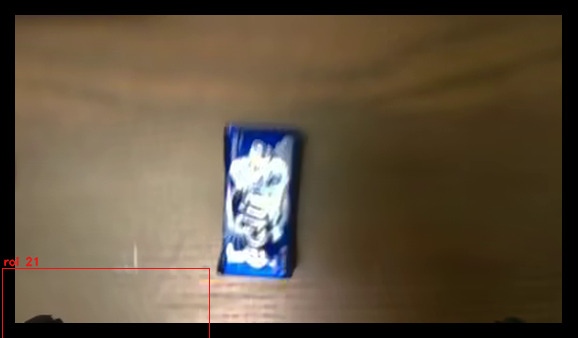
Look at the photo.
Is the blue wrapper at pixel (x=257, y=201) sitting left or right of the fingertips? left
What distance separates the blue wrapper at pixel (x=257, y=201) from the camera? about 22.3 cm
